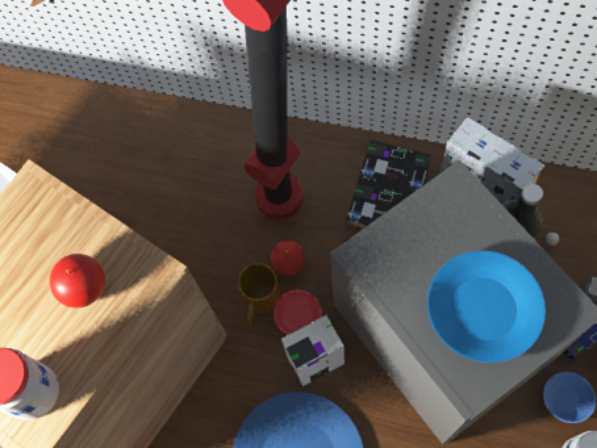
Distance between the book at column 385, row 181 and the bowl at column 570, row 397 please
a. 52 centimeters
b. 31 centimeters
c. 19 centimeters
a
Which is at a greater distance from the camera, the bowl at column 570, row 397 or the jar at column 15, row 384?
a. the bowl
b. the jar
a
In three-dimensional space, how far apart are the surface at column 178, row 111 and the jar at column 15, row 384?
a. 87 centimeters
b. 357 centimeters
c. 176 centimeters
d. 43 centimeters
a
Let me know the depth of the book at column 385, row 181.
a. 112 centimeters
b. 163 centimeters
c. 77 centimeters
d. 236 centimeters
b
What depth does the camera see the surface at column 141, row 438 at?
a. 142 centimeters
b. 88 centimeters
a
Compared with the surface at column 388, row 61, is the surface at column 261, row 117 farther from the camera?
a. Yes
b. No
b
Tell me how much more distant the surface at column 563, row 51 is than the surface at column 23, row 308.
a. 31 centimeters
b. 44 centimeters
a
